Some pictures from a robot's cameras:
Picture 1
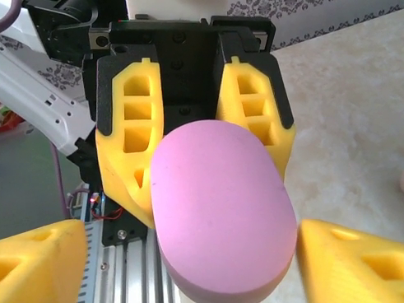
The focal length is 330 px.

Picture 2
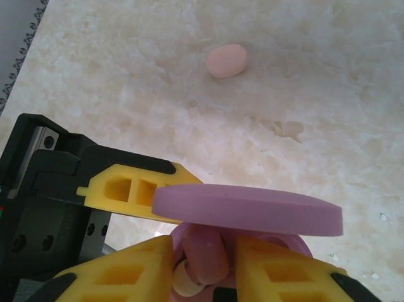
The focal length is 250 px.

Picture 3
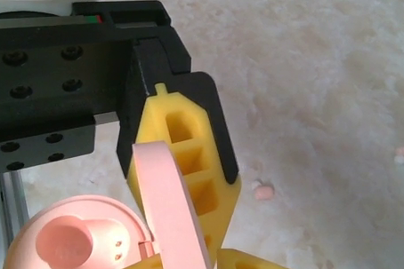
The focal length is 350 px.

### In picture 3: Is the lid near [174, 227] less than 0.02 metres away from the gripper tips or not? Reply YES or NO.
NO.

